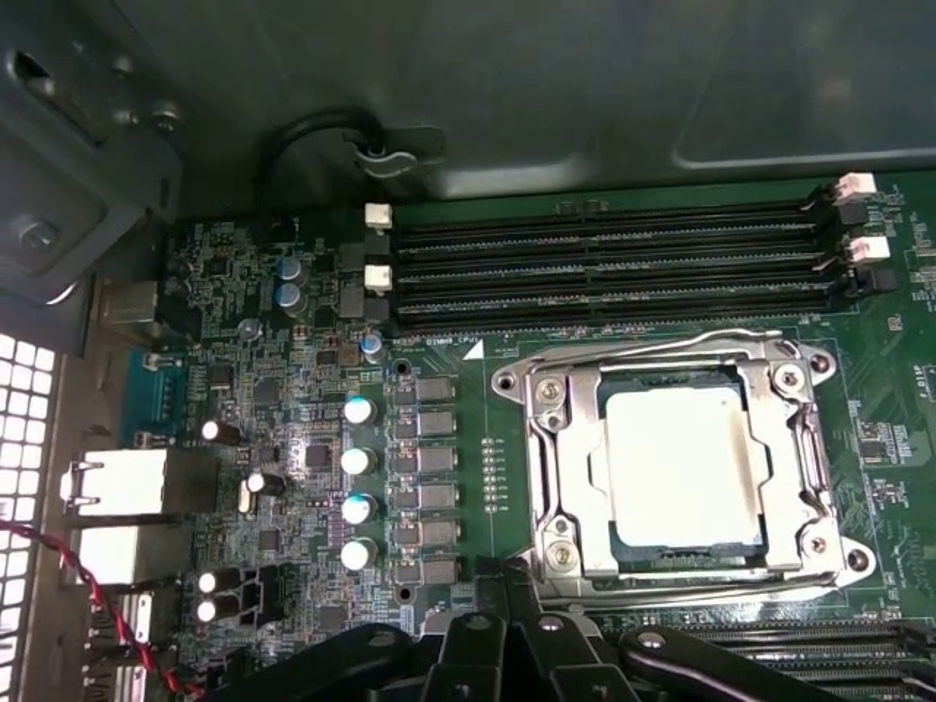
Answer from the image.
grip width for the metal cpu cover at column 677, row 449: 8.3 cm
